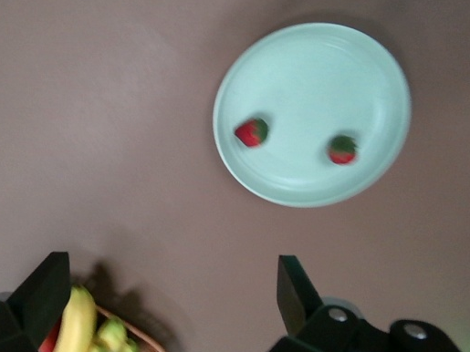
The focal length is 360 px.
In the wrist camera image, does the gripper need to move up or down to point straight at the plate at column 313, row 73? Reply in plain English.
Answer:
Seen from the hand camera, aiming at the plate at column 313, row 73 calls for a shift up.
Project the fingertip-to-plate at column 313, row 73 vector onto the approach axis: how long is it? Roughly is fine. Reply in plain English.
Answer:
Projected onto the approach axis, the distance from the fingertips to the plate at column 313, row 73 comes to 9 inches.
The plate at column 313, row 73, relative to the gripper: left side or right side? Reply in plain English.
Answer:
Relative to my fingers, the plate at column 313, row 73 is on my right.
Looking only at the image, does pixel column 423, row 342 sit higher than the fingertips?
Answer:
No.
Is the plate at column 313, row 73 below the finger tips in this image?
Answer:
No.
